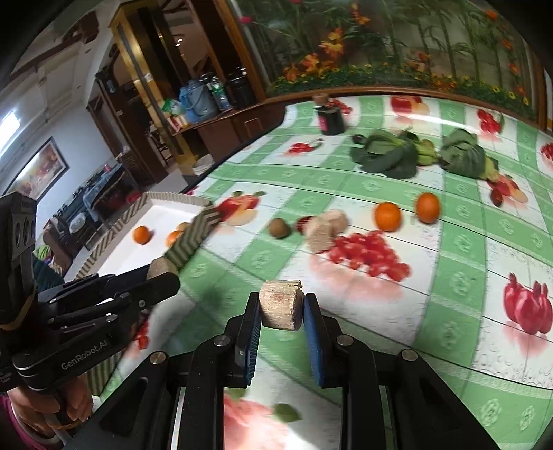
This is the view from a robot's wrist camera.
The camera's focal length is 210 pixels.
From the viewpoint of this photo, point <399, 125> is 35 centimeters away.
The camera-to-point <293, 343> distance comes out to 16 centimeters.
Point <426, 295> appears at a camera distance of 14 centimeters.
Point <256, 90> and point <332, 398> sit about 155 centimeters from each other.
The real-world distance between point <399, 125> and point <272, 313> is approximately 47 centimeters.
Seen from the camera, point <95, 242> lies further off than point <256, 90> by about 155 centimeters.
